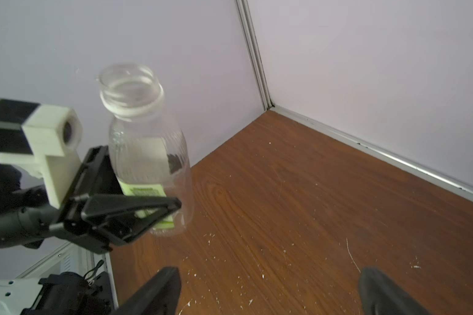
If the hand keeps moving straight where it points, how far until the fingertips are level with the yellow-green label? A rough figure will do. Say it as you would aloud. one hundred millimetres
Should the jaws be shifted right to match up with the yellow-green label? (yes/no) no
